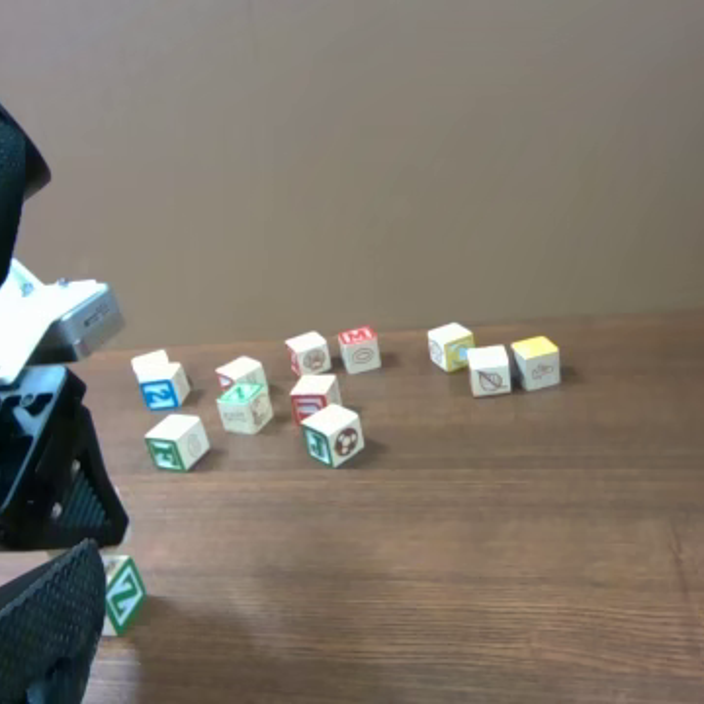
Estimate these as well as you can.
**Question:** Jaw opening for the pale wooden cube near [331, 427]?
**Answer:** approx. 4.3 cm

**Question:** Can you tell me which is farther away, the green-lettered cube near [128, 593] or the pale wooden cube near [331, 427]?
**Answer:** the pale wooden cube

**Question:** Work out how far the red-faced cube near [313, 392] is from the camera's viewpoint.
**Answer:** approx. 48.9 cm

